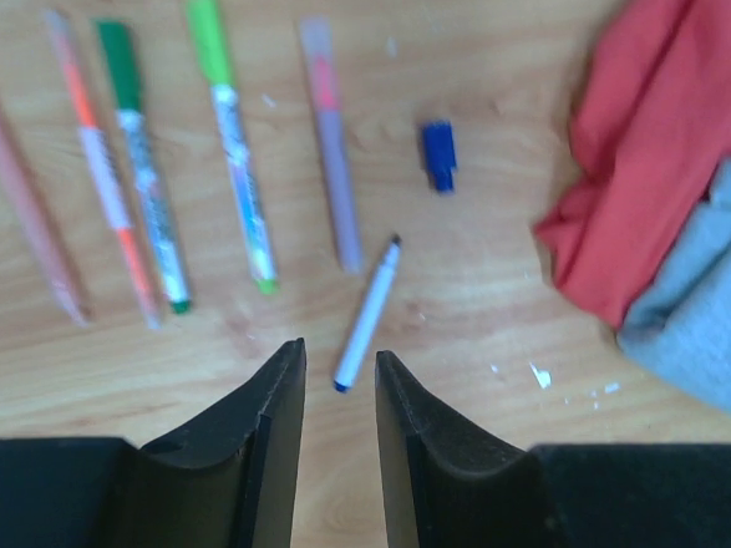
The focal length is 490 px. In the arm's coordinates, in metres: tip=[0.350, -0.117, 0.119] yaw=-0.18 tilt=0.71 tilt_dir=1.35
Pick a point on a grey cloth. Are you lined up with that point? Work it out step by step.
Grey cloth: at (674, 333)
Going straight down, the gripper lands at: (334, 294)
Error right in the picture ≈ 0.165 m
Error up in the picture ≈ -0.011 m
Picture right, in the arm's axes = (cos(yaw), sin(yaw)) = (cos(-0.18), sin(-0.18)) = (0.984, -0.179)
Picture up, in the arm's axes = (-sin(yaw), cos(yaw)) = (0.179, 0.984)
Move = error right × picture right + error up × picture up = 0.165 × (0.984, -0.179) + (-0.011) × (0.179, 0.984) = (0.160, -0.040) m
New position = tip + move = (0.350, -0.117) + (0.160, -0.040) = (0.510, -0.157) m
Length of the move = √(0.160² + (-0.040)²) = 0.165 m
Lined up (within 0.02 m)? 0.165 ≥ 0.02, so no
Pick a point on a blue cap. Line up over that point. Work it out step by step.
Blue cap: at (436, 133)
Going straight down, the gripper lands at: (334, 294)
Error right in the picture ≈ 0.047 m
Error up in the picture ≈ 0.081 m
Picture right, in the arm's axes = (cos(yaw), sin(yaw)) = (cos(-0.18), sin(-0.18)) = (0.984, -0.179)
Picture up, in the arm's axes = (-sin(yaw), cos(yaw)) = (0.179, 0.984)
Move = error right × picture right + error up × picture up = 0.047 × (0.984, -0.179) + 0.081 × (0.179, 0.984) = (0.061, 0.071) m
New position = tip + move = (0.350, -0.117) + (0.061, 0.071) = (0.411, -0.046) m
Length of the move = √(0.061² + 0.071²) = 0.094 m
Lined up to begin with (within 0.02 m)? 0.094 ≥ 0.02, so no
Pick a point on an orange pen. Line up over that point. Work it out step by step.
Orange pen: at (92, 138)
Going straight down, the gripper lands at: (334, 294)
Error right in the picture ≈ -0.118 m
Error up in the picture ≈ 0.076 m
Picture right, in the arm's axes = (cos(yaw), sin(yaw)) = (cos(-0.18), sin(-0.18)) = (0.984, -0.179)
Picture up, in the arm's axes = (-sin(yaw), cos(yaw)) = (0.179, 0.984)
Move = error right × picture right + error up × picture up = -0.118 × (0.984, -0.179) + 0.076 × (0.179, 0.984) = (-0.103, 0.096) m
New position = tip + move = (0.350, -0.117) + (-0.103, 0.096) = (0.247, -0.021) m
Length of the move = √((-0.103)² + 0.096²) = 0.141 m
Lined up to begin with (within 0.02 m)? 0.141 ≥ 0.02, so no
